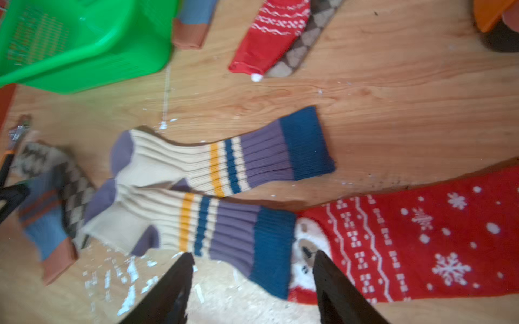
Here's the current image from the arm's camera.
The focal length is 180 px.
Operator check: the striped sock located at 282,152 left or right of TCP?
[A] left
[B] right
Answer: [B]
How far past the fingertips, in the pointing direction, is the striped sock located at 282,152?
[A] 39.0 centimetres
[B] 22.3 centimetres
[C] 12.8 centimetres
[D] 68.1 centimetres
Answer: [C]
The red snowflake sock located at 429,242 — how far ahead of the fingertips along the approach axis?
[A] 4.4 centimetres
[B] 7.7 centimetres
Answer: [A]
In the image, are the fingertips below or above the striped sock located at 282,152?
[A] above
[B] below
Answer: [B]
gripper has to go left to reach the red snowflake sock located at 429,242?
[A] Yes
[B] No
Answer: [B]
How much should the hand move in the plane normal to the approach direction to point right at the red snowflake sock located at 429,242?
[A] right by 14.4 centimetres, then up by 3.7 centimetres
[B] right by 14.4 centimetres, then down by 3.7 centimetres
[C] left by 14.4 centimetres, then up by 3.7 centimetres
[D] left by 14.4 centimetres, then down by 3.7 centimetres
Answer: [B]
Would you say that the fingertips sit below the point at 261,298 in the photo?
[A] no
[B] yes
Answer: [A]
